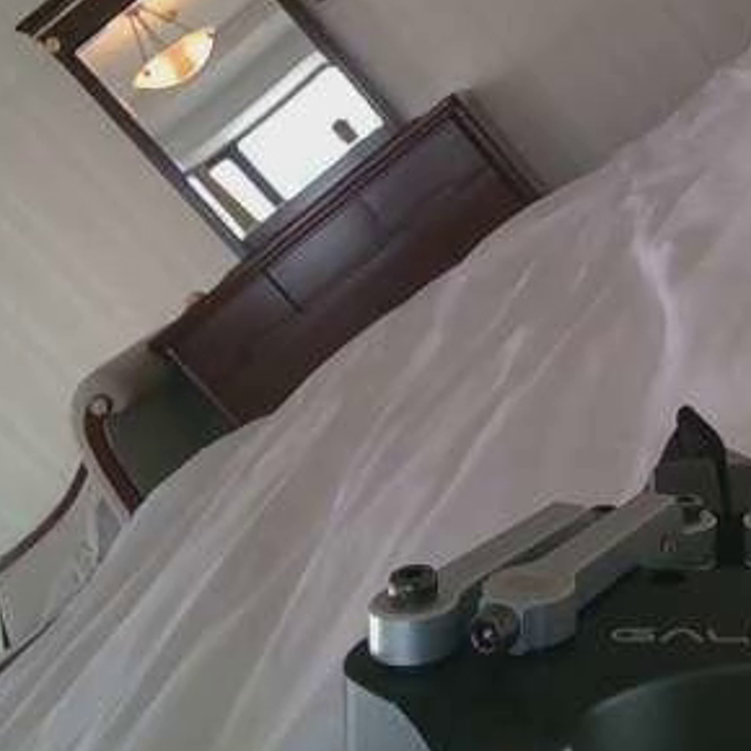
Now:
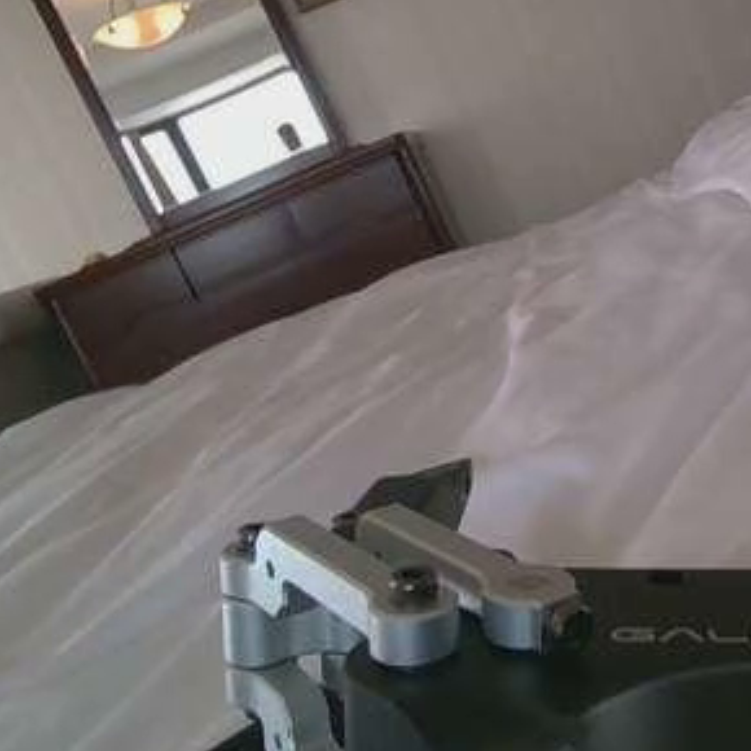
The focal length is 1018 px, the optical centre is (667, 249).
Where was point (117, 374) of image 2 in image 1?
[249, 406]
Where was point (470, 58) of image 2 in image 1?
[500, 0]
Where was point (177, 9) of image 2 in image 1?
[203, 34]
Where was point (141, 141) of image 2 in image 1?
[209, 174]
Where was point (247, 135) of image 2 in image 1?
[307, 141]
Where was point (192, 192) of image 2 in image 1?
[270, 209]
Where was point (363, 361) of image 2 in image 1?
[488, 343]
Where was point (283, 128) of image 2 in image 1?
[337, 124]
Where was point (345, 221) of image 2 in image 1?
[423, 198]
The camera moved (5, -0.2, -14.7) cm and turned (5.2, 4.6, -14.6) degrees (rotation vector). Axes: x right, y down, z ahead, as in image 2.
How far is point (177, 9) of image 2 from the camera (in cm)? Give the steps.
Same point in image 1: (203, 34)
Lens distortion: small
Corrected for the turn = (203, 34) rotated by (-5.2, -4.6, 14.6) degrees = (172, 0)
Disparity in y = 0 - 9 = -9 px, too small to triangulate
Depth by eye ~ 322.5 cm
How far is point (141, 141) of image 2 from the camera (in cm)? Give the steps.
Same point in image 1: (209, 174)
Lens distortion: small
Corrected for the turn = (209, 174) rotated by (-5.2, -4.6, 14.6) degrees = (135, 137)
Disparity in x = 135 - 141 = -6 px, too small to triangulate
Depth by eye ~ 324.6 cm
